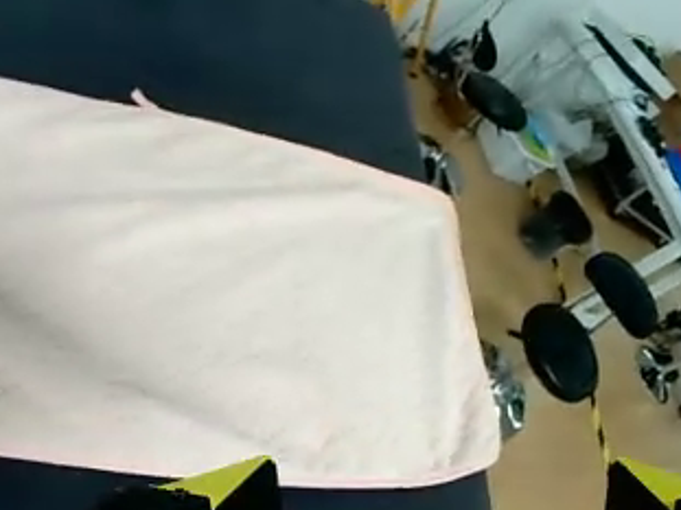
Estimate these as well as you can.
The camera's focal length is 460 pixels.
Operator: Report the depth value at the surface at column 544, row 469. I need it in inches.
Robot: About 51.6 inches
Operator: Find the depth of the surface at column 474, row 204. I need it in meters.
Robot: About 1.898 meters
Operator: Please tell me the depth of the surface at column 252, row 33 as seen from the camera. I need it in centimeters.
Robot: About 56.9 centimeters
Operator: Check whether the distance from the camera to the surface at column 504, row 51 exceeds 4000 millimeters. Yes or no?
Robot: No
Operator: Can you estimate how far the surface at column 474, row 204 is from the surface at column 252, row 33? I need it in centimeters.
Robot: About 149.9 centimeters
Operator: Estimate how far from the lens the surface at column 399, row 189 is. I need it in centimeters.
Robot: About 50.6 centimeters
